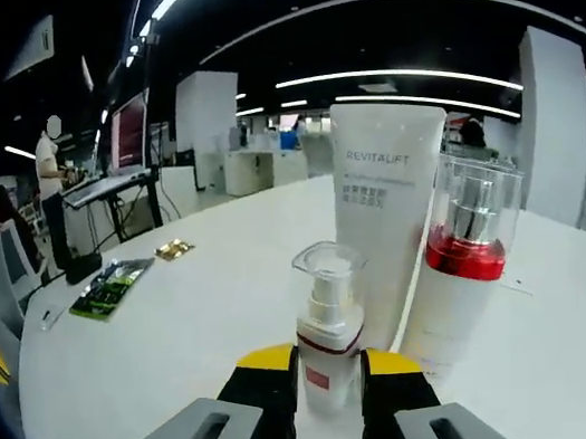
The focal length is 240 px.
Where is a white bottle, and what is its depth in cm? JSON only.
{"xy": [330, 320], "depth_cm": 8.8}
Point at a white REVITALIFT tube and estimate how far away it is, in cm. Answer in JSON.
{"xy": [387, 144], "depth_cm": 10.1}
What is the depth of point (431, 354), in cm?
10.6
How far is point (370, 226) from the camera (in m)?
0.115
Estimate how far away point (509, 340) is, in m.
0.177
